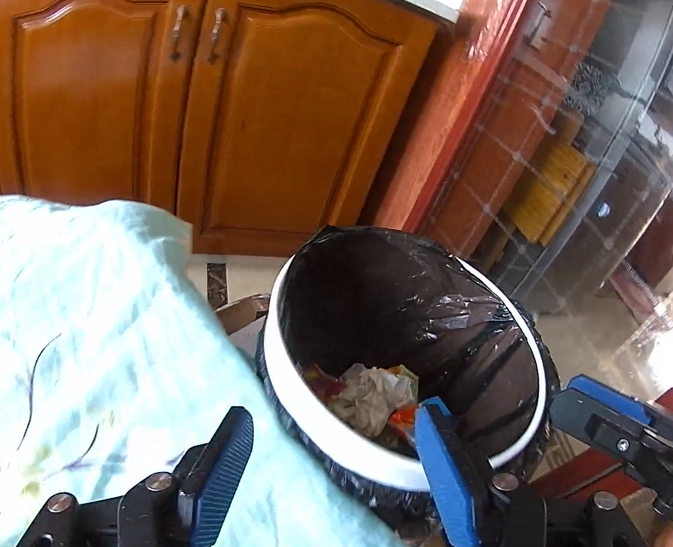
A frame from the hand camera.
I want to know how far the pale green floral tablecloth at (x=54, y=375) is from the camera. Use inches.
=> 6.0 in.
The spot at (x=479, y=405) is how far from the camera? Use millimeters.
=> 279 mm.
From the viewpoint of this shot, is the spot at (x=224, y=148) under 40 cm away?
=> No.
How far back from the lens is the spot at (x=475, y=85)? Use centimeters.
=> 59.0 cm.
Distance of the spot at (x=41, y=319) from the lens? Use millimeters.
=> 174 mm.
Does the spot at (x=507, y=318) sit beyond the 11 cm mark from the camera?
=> Yes.
